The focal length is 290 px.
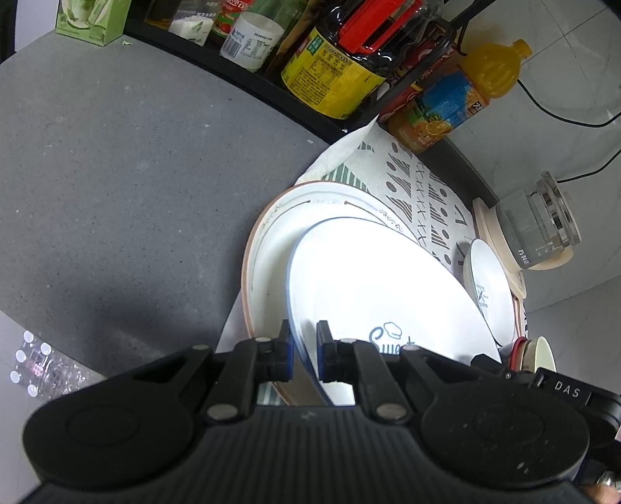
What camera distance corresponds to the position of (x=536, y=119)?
14.84 inches

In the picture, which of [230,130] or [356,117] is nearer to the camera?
[230,130]

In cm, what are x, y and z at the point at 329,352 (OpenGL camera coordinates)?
(0.9, -3.6, -10.9)

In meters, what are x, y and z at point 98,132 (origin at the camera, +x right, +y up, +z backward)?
(-0.169, 0.103, -0.173)

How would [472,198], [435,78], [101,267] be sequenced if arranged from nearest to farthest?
[101,267], [435,78], [472,198]

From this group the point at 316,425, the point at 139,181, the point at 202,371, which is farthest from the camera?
the point at 139,181

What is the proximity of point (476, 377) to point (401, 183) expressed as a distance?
0.34 metres

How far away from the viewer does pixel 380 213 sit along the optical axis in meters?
0.27

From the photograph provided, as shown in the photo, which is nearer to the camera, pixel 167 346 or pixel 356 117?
pixel 167 346

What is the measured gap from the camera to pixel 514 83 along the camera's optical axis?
11.27 inches

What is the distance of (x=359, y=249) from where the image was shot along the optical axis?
0.711 ft

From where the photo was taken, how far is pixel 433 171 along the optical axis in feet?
1.53

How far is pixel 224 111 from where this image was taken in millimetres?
255

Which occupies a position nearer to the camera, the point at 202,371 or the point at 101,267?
the point at 202,371

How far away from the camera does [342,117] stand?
1.001 feet

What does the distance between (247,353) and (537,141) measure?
650mm

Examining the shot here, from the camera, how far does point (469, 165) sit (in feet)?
1.68

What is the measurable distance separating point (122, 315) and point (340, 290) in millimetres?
146

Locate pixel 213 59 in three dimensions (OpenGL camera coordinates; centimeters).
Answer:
(-10.3, 22.0, -25.2)

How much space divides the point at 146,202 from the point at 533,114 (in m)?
0.63

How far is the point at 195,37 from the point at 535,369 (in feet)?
1.67

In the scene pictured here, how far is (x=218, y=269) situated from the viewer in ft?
0.65

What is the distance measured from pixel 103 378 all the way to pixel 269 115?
0.29m
